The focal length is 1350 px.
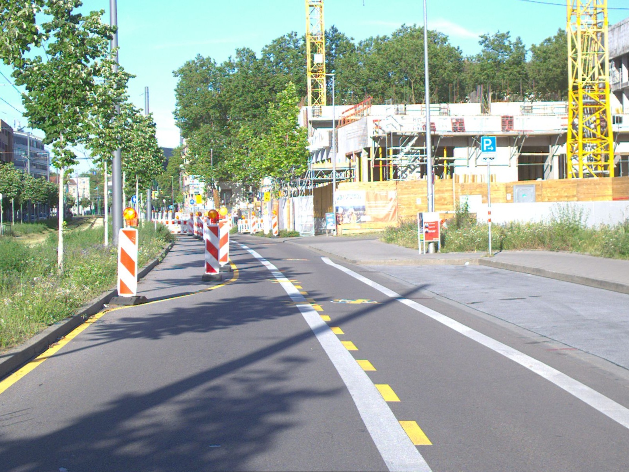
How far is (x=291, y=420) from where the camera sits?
9727 mm

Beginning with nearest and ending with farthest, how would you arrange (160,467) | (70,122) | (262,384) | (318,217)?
(160,467), (262,384), (70,122), (318,217)

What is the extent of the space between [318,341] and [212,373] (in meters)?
3.35

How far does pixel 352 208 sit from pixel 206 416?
62.1 m

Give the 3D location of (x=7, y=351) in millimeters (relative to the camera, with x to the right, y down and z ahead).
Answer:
(-3028, 1131, 13249)

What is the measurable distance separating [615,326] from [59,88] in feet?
46.3

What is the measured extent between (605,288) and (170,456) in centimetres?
1736

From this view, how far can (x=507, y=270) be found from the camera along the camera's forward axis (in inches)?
1255

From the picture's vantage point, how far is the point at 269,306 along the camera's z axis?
21087 mm

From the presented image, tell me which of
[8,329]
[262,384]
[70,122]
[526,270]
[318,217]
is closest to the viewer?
[262,384]

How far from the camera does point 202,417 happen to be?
9961 millimetres

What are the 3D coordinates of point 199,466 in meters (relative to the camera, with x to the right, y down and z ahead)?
(-0.68, 1.36, 8.02)

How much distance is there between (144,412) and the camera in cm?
999

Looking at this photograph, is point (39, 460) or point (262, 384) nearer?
point (39, 460)

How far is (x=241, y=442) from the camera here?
29.1 feet

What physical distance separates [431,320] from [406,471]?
10909mm

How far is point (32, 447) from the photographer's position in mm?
8594

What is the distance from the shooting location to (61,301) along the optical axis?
1674 centimetres

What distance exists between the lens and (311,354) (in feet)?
46.6

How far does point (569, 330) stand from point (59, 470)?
1045cm

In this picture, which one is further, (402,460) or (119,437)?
(119,437)

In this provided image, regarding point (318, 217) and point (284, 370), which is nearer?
point (284, 370)

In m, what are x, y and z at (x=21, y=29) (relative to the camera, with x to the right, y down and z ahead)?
(-3.86, -2.70, 17.75)
